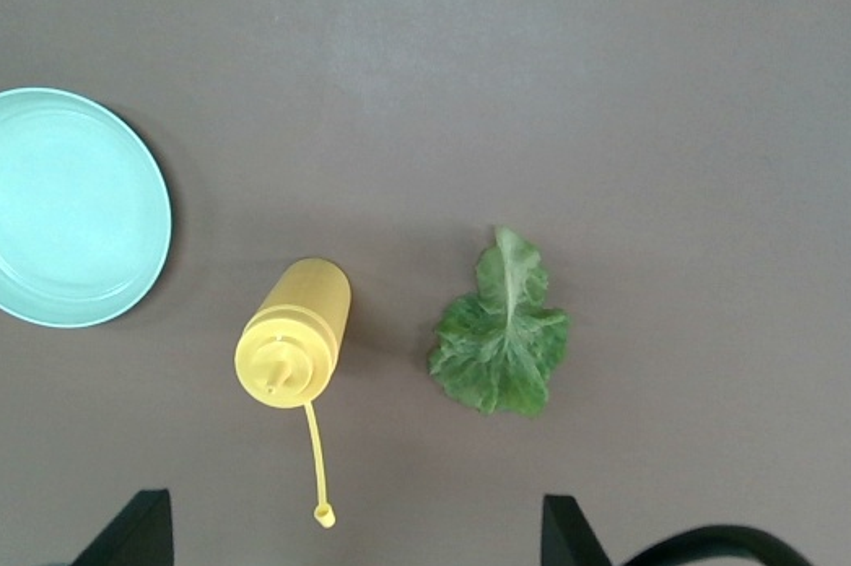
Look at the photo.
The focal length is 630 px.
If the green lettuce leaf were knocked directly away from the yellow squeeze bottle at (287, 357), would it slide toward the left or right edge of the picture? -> right
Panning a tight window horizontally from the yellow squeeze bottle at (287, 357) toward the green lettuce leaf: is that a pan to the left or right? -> right
